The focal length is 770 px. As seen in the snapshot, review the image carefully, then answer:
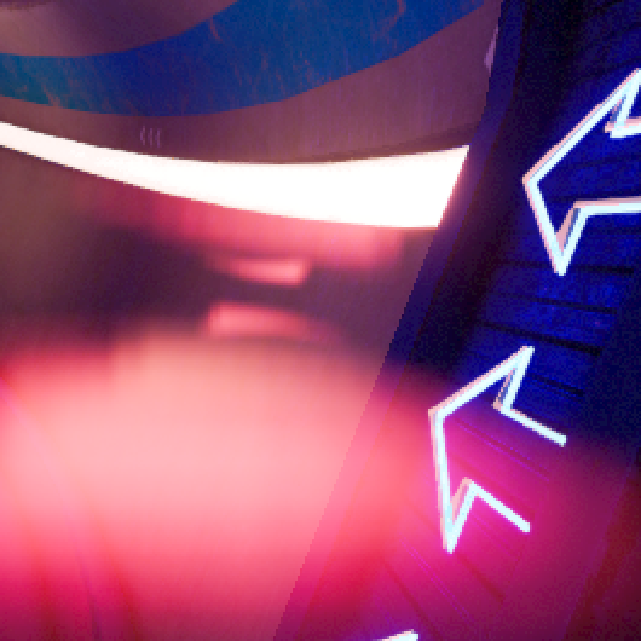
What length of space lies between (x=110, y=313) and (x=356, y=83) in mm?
10584

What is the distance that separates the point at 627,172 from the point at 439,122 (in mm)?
3465

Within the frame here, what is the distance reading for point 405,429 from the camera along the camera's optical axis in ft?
14.9

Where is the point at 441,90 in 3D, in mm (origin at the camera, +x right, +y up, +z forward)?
(1030, 2002, 6734)

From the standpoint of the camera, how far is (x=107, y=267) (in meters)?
18.5

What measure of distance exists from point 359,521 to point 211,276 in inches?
365

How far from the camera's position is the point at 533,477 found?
11.0 ft

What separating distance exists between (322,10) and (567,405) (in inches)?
282

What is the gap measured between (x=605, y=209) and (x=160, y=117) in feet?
48.3

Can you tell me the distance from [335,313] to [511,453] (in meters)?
5.10

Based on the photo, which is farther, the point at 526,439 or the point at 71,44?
the point at 71,44

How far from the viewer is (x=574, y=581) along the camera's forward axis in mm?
2513

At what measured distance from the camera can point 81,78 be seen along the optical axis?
20.4 meters

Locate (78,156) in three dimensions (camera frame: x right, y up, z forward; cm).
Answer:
(-732, 498, 2267)

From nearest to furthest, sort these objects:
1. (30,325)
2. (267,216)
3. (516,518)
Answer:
(516,518) < (267,216) < (30,325)

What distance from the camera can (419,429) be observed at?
4551 millimetres

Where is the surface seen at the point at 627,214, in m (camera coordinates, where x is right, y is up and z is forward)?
(1.31, 0.46, 3.42)

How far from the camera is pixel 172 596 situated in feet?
33.1

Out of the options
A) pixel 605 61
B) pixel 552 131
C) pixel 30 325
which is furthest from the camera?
pixel 30 325

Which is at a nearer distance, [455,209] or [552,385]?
[552,385]

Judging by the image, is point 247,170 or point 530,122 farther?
point 247,170

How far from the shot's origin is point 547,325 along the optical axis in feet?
12.1

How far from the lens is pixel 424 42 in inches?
277
